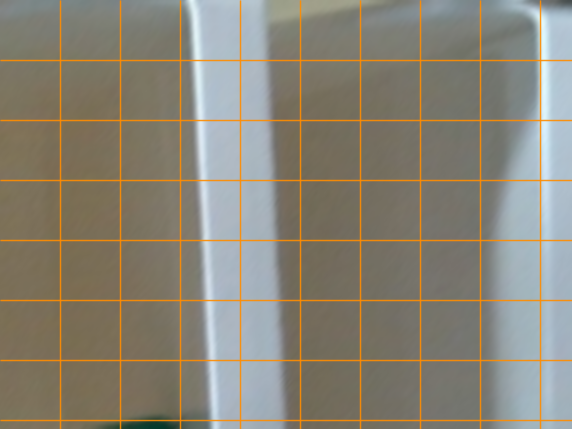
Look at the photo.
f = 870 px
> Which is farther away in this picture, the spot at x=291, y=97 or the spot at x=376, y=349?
The spot at x=291, y=97 is deeper.
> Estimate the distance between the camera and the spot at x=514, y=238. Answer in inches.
Close to 6.8 in.
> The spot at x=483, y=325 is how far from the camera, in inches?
Depth: 7.3 in.
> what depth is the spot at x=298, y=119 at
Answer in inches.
It's roughly 11.1 in from the lens.
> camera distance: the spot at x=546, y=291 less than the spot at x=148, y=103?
yes
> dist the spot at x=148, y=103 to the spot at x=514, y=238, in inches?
That's roughly 3.6 in.
